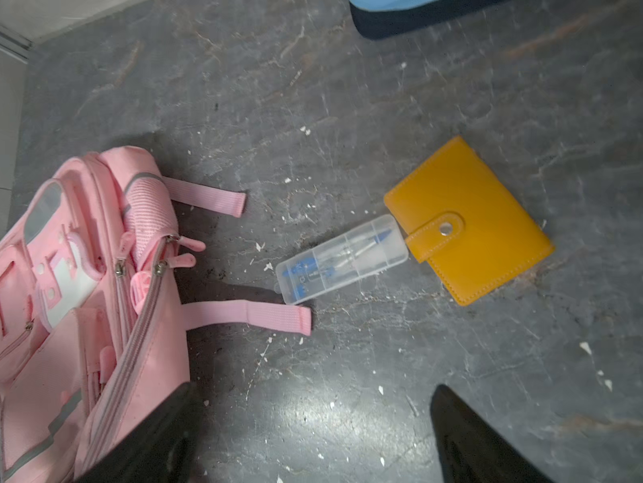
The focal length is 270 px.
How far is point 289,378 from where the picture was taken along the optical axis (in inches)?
10.90

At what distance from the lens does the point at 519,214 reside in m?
0.202

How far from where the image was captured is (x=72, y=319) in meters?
0.275

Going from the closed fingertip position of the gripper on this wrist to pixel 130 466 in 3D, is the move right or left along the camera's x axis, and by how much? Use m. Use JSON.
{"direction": "left", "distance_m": 0.040}

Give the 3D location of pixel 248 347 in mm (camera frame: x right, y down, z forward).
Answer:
(-81, 109, 297)

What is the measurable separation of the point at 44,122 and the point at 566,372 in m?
0.800

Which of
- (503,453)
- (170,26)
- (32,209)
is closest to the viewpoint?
(503,453)

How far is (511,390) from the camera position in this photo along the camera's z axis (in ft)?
0.690

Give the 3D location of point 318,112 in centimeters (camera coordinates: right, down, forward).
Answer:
(-0.3, -12.7, 28.6)

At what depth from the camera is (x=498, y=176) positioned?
0.226 meters

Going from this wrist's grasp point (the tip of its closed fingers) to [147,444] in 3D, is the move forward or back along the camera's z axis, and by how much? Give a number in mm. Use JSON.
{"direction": "back", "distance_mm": 28}

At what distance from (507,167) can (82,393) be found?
430 mm

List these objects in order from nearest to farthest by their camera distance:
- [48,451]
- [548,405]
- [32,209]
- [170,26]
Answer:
1. [548,405]
2. [48,451]
3. [32,209]
4. [170,26]

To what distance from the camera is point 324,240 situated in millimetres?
274

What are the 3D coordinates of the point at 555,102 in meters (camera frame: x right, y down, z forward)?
(0.181, -0.100, 0.214)

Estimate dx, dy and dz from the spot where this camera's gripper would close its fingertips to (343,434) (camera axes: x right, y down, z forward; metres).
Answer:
(0.023, 0.118, 0.159)

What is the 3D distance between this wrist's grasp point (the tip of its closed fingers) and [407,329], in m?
0.168

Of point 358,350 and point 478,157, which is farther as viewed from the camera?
point 358,350

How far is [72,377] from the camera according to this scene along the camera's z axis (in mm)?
270

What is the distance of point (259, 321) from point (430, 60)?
0.292 meters

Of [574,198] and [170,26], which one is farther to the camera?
[170,26]

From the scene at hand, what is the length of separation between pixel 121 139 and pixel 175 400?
0.450m

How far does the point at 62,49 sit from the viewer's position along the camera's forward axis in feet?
1.575

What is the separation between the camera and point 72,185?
319 mm

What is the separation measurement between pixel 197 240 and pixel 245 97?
0.172 metres

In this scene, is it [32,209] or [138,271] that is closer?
[138,271]

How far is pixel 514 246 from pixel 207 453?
1.206 feet
